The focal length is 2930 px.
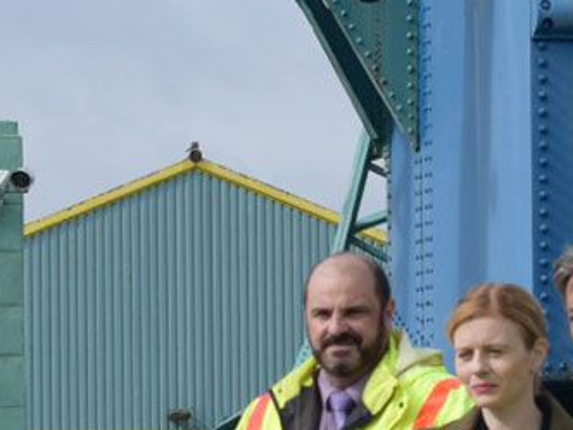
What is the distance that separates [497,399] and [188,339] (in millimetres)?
40308

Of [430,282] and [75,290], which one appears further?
[75,290]

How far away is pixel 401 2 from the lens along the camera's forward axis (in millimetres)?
20207

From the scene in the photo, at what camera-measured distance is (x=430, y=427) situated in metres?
7.68

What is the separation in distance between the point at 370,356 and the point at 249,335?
130ft

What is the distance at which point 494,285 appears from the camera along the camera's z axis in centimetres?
716

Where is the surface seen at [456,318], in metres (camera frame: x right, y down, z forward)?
(0.41, 0.25, 7.05)

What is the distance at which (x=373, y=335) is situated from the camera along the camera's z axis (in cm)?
789

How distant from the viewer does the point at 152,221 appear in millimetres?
48222

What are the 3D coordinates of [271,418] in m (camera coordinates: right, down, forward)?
(-0.04, 0.57, 8.18)

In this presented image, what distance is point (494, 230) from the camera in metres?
18.8

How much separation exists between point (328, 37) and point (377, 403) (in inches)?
506

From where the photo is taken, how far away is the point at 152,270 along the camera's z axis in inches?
1884

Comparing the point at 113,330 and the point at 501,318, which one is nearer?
the point at 501,318

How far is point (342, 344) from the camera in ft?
25.8

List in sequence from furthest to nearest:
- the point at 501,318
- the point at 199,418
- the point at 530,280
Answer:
the point at 199,418, the point at 530,280, the point at 501,318

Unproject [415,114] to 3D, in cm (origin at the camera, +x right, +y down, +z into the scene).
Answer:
(89, -69, 2029)

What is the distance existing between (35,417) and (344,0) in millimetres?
26247

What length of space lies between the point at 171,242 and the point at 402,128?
92.1 ft

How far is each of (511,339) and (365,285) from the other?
36.5 inches

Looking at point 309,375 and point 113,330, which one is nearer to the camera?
point 309,375

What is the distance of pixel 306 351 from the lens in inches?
1011

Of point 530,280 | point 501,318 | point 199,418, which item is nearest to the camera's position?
point 501,318
